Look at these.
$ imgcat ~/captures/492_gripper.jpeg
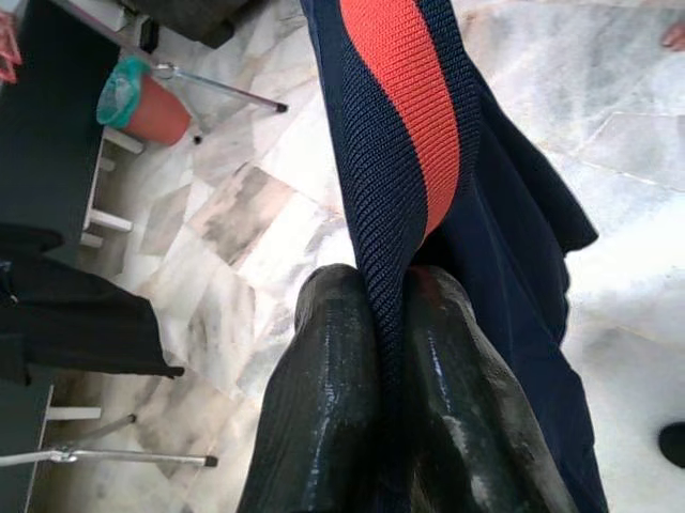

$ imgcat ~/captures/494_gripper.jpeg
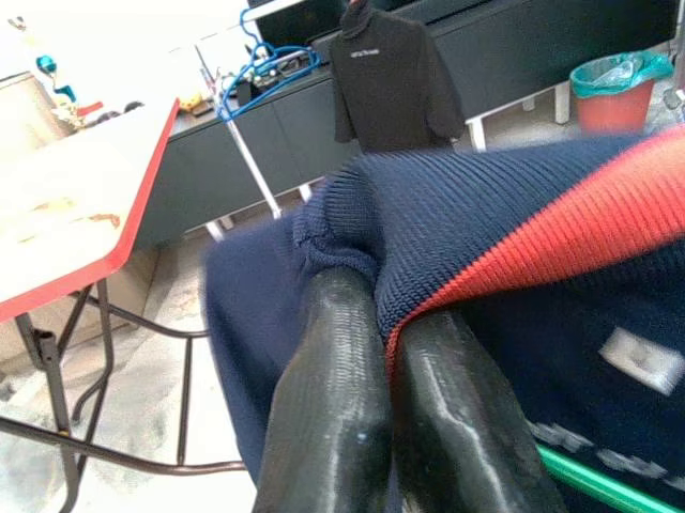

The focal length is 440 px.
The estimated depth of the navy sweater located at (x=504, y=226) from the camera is 6.1 cm.
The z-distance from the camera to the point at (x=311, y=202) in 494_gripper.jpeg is 9.1 cm.
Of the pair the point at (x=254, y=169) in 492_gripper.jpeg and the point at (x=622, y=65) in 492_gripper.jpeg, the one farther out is the point at (x=254, y=169) in 492_gripper.jpeg.
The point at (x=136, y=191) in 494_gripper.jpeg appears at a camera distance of 57.5 cm.
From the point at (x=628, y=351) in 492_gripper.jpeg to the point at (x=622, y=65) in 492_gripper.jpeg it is 52.8 cm.
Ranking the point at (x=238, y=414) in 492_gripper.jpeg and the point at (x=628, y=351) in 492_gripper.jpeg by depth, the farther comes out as the point at (x=238, y=414) in 492_gripper.jpeg.
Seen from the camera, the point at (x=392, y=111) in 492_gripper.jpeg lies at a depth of 7.4 cm.
